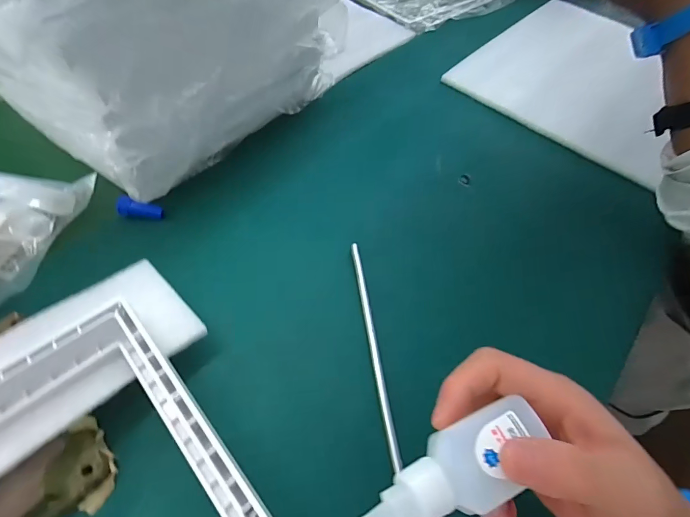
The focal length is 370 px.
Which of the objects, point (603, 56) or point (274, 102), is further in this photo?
point (603, 56)

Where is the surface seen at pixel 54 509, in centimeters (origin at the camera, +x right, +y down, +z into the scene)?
(-17.9, 15.5, 22.8)

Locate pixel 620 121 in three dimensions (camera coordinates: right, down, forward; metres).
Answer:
(0.323, -0.161, 0.434)

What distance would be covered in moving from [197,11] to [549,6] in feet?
2.102

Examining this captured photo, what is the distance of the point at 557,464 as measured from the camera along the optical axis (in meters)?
0.151

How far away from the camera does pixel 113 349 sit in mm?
249

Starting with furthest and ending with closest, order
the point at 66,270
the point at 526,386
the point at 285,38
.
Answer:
1. the point at 285,38
2. the point at 66,270
3. the point at 526,386

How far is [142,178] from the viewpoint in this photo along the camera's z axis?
0.345 m

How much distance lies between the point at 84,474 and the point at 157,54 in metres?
0.299

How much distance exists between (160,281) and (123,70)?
0.519 feet

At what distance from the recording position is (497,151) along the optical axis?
1.521ft

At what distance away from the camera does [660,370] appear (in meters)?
0.553

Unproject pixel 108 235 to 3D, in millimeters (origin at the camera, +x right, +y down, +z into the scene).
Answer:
(-223, -22, 348)

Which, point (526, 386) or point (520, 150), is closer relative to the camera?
point (526, 386)

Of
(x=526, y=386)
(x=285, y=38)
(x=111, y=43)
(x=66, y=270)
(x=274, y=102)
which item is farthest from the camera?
(x=274, y=102)

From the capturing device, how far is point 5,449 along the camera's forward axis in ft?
0.726

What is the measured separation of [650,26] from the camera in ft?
1.053

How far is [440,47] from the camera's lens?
55.9 cm

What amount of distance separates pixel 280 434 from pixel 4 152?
24.02 inches

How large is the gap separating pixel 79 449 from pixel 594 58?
753mm

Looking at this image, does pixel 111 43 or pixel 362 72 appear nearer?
pixel 111 43

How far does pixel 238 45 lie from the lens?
330mm

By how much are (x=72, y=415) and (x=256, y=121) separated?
1.060ft
